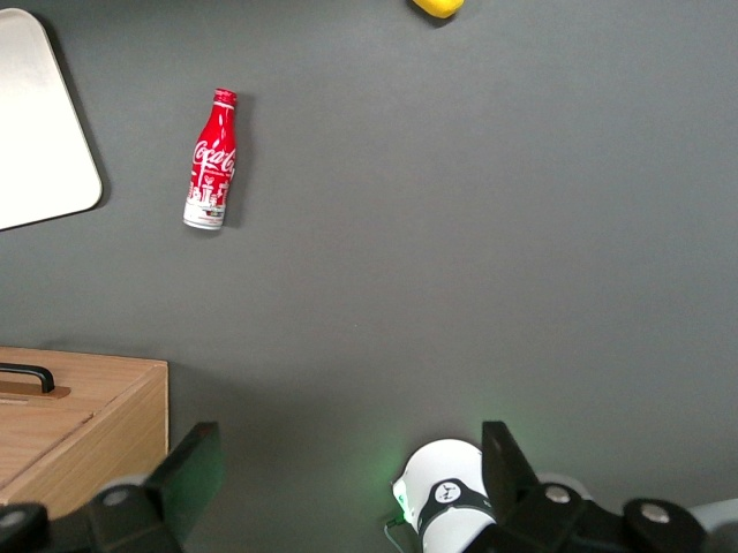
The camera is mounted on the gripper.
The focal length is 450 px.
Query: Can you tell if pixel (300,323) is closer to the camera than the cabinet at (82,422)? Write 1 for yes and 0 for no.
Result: 0
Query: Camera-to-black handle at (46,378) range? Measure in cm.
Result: Estimated at 57.8 cm.
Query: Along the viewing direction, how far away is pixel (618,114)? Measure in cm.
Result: Close to 63.9 cm.
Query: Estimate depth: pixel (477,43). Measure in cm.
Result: Maybe 61.4 cm.
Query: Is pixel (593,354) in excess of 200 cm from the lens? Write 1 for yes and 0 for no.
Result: 0
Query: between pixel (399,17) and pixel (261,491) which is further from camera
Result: pixel (261,491)
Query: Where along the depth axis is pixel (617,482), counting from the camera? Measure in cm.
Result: Roughly 78.1 cm from the viewpoint.
